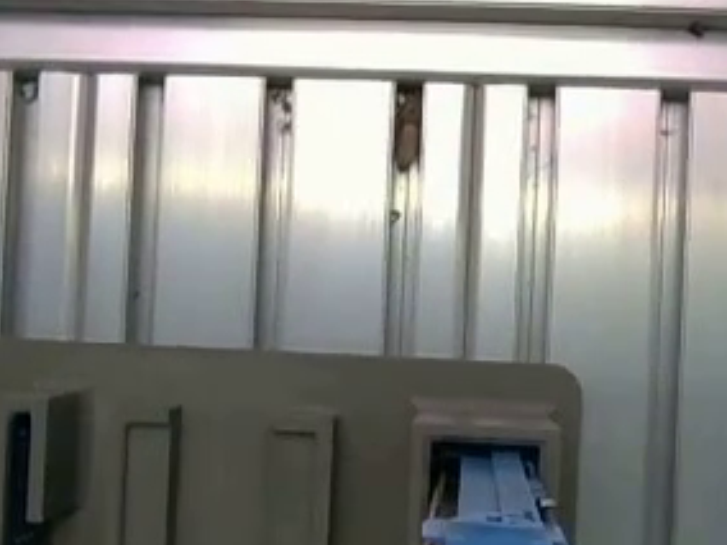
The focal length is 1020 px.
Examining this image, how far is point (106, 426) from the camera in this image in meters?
0.30

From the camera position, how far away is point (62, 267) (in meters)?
0.32

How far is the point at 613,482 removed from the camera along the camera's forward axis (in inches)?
11.79

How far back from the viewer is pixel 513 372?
11.66 inches

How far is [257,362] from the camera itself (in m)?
0.30

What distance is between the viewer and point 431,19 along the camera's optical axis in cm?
31.2

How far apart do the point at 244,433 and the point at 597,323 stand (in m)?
0.11

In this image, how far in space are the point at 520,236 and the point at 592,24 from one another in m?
0.07

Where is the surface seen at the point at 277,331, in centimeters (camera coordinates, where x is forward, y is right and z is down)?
(31.3, -2.6, 1.8)

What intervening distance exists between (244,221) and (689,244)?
0.443 ft

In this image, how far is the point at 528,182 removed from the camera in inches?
12.15

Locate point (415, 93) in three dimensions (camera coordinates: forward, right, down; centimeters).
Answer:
(31.3, 1.6, -5.5)

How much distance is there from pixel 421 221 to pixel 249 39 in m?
0.08

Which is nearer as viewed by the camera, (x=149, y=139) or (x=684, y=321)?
(x=684, y=321)

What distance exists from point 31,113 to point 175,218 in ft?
0.19

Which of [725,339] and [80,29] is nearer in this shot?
[725,339]

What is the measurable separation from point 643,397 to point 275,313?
0.375 ft

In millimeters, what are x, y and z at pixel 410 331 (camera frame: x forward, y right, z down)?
(309, 15, 18)

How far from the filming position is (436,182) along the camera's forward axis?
1.014 feet

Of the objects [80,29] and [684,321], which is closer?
[684,321]

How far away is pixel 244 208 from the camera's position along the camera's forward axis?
1.031 ft
